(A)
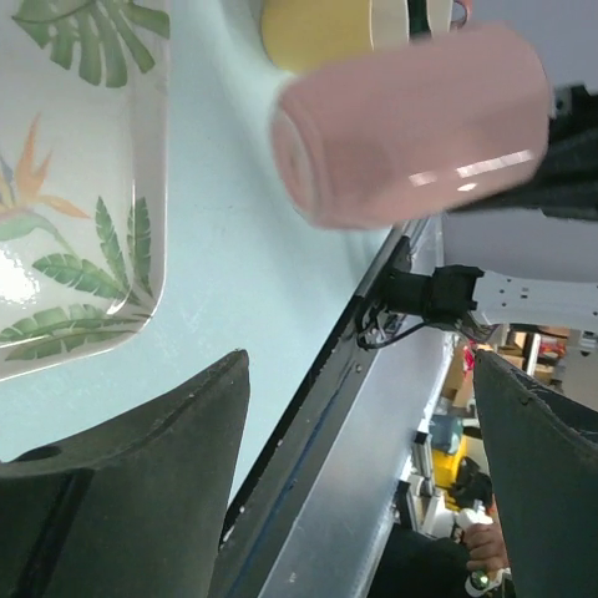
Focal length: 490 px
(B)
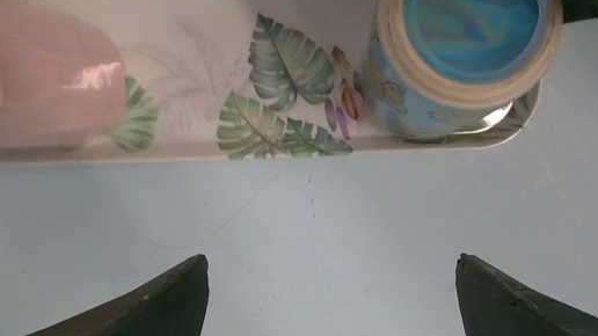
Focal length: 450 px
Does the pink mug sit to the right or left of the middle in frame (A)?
Right
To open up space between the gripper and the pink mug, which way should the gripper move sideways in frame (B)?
Right
